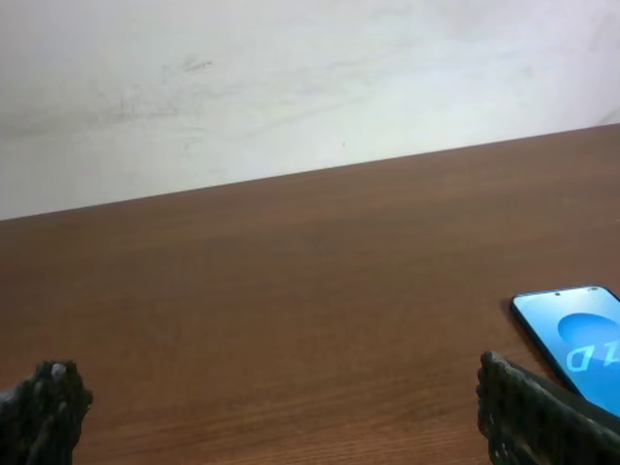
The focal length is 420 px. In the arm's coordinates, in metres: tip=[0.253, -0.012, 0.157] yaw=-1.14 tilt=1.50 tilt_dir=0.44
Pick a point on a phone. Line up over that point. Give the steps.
Phone: at (612, 361)
Spot straight below the gripper: below the picture
Offset right in the picture ≈ 0.198 m
Offset up in the picture ≈ 0.129 m
Picture right, in the arm's axes = (cos(yaw), sin(yaw)) = (cos(-1.14), sin(-1.14)) = (0.418, -0.909)
Picture up, in the arm's axes = (-sin(yaw), cos(yaw)) = (0.909, 0.418)
Move = offset right * picture right + offset up * picture up = 0.198 * (0.418, -0.909) + 0.129 * (0.909, 0.418) = (0.200, -0.126) m
Goal = tip + move = (0.253, -0.012) + (0.200, -0.126) = (0.453, -0.138) m
Length of the move = sqrt(0.200^2 + (-0.126)^2) = 0.236 m
Lined up already (within 0.02 m)? 0.236 >= 0.02, so no
